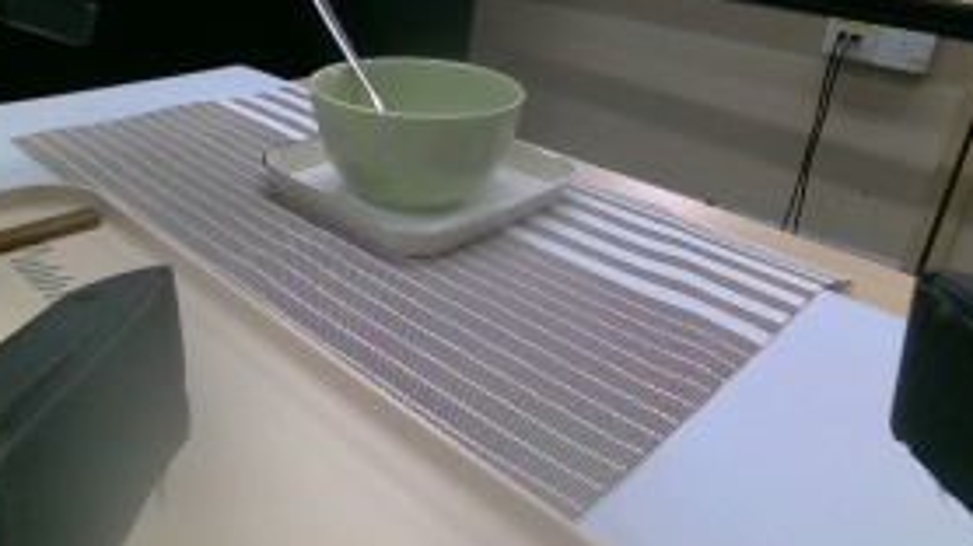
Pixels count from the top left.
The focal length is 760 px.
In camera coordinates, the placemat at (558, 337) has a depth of 33.0 centimeters.
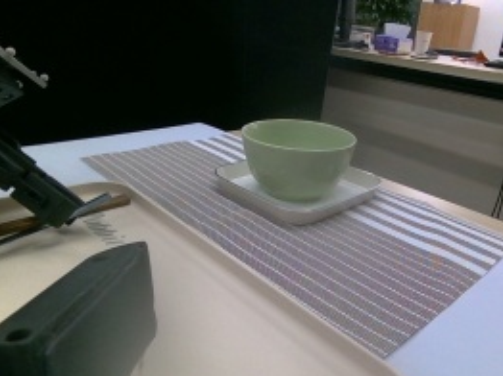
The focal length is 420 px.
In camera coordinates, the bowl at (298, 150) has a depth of 38.6 centimeters.
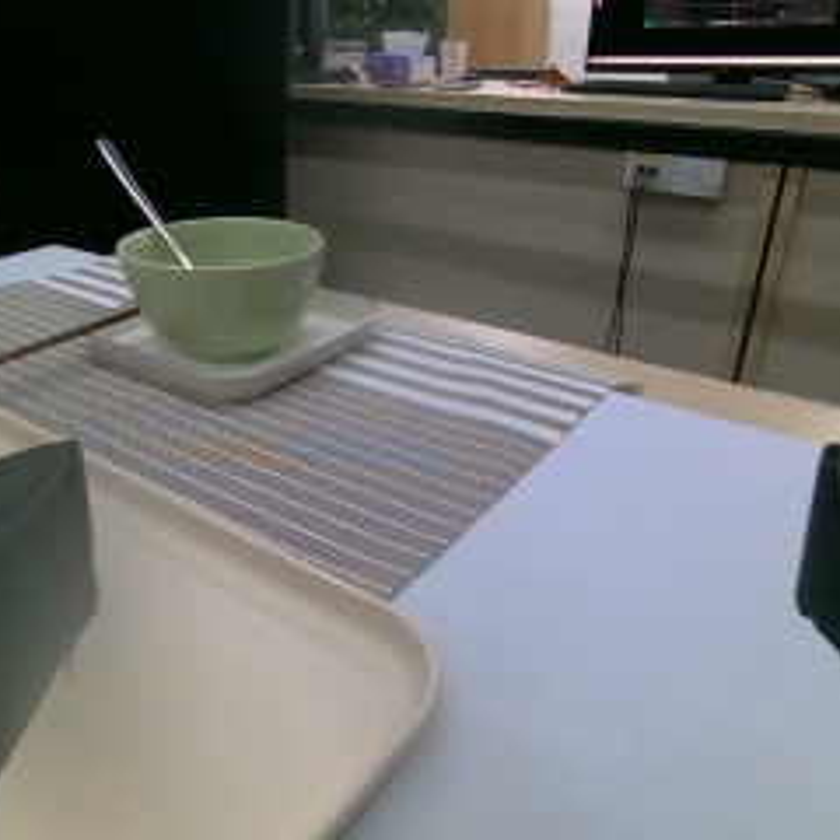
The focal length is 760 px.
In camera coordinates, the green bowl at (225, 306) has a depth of 41.4 centimeters.
